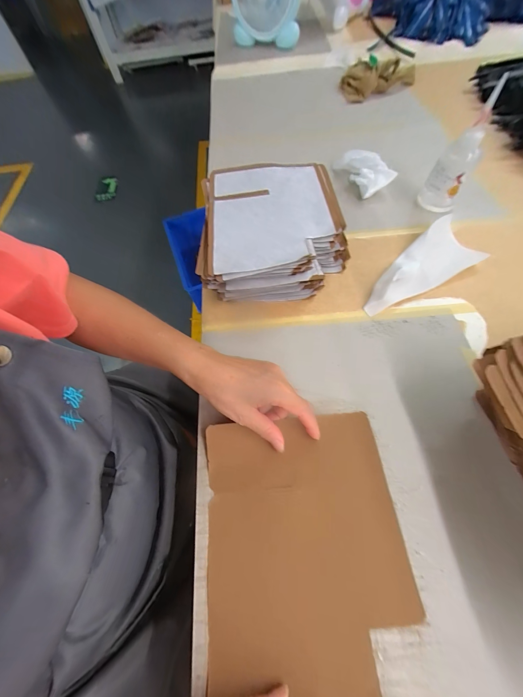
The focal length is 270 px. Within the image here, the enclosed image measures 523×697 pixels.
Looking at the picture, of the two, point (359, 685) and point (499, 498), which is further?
point (499, 498)

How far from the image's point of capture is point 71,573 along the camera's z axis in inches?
7.72

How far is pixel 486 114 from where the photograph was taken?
0.386 m

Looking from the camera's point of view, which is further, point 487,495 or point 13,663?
point 487,495

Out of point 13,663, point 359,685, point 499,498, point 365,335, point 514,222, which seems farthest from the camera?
point 514,222

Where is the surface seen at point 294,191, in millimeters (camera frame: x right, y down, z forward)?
(55, -264, 454)

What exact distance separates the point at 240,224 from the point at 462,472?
43.2cm

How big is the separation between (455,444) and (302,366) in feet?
0.642

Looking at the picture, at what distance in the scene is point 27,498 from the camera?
0.183 m

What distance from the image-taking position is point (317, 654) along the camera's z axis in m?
0.235

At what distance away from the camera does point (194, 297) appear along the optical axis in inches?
47.19

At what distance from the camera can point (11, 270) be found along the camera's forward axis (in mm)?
215

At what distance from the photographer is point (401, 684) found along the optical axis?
0.226m

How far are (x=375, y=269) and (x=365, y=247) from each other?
0.053 meters

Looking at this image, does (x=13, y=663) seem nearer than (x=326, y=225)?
Yes

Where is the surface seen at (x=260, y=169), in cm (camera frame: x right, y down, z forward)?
(-0.2, -30.9, 46.8)

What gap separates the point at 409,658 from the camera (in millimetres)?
233

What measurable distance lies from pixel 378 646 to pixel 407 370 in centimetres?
27.6

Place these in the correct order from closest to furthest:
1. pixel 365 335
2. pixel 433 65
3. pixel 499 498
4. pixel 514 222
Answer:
1. pixel 499 498
2. pixel 365 335
3. pixel 514 222
4. pixel 433 65

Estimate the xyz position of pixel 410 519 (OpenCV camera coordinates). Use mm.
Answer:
(154, 177, 280)

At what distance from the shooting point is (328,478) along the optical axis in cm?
29.7

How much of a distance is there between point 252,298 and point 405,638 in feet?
1.312

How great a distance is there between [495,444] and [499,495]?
53mm
